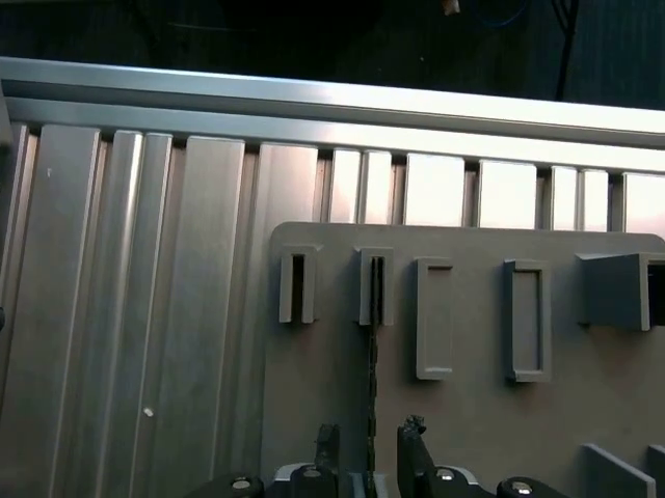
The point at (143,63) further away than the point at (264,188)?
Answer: yes
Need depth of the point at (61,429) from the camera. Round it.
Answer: 0.21m
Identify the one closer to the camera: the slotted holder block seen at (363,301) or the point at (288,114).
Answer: the slotted holder block seen at (363,301)
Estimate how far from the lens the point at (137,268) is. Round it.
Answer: 0.21m
